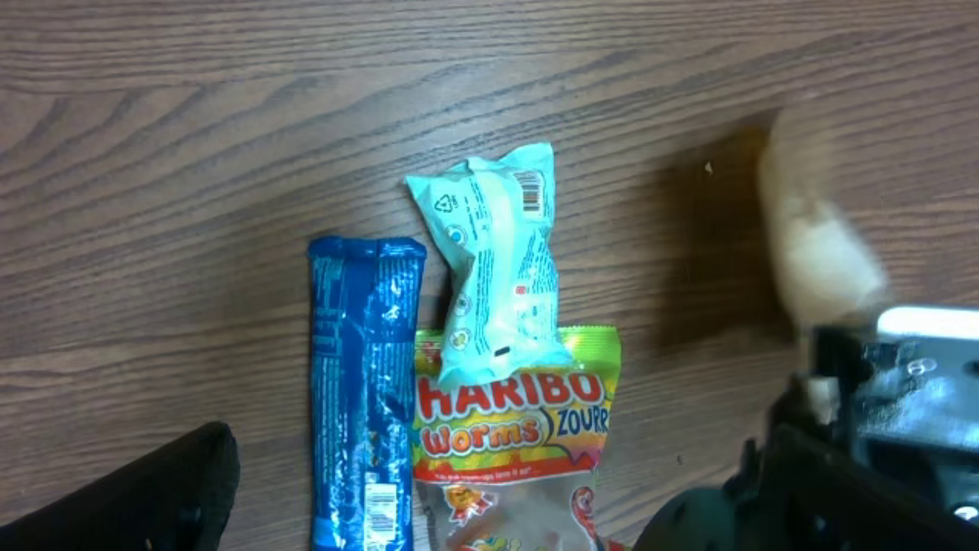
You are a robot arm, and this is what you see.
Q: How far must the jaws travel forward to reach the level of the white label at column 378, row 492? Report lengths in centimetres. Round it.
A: 12 centimetres
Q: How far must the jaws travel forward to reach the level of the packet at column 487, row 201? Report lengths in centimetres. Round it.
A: 17 centimetres
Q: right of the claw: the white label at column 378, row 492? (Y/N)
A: N
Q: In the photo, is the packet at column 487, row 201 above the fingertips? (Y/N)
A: Y
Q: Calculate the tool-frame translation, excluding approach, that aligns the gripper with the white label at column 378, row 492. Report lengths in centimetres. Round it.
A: 6 centimetres to the left, 15 centimetres down
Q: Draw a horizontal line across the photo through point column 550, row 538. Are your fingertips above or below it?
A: above
